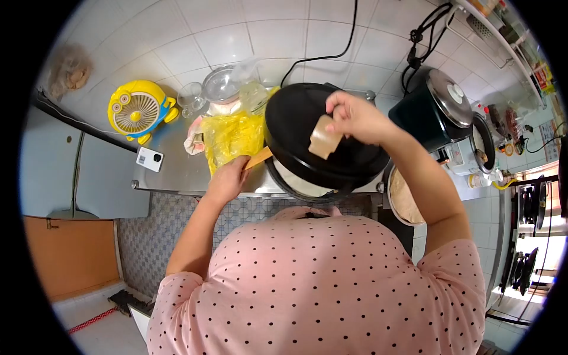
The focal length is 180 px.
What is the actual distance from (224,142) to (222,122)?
6.2 cm

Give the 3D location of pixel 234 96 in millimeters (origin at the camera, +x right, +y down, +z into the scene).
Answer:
(-181, -236, 470)

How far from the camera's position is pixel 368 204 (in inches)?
54.92

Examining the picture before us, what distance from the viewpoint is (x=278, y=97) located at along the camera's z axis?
36.8 cm

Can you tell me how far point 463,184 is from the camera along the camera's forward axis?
1.887 feet

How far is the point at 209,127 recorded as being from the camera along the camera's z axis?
19.41 inches

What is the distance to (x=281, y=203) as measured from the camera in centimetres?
137.0

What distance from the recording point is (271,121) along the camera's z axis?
1.085ft

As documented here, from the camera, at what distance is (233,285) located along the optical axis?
18.4cm

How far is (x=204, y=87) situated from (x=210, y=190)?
34.6cm

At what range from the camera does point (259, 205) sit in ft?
4.29

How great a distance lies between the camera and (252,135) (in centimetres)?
53.6

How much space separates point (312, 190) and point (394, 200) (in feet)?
0.90

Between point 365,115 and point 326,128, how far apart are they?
75 millimetres

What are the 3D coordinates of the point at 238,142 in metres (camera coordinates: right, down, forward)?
(-0.185, -0.112, 0.551)

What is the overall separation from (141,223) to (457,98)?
7.540 ft

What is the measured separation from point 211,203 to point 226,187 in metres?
0.04

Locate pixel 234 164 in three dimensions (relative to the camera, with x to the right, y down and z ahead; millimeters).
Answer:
(-134, -29, 374)
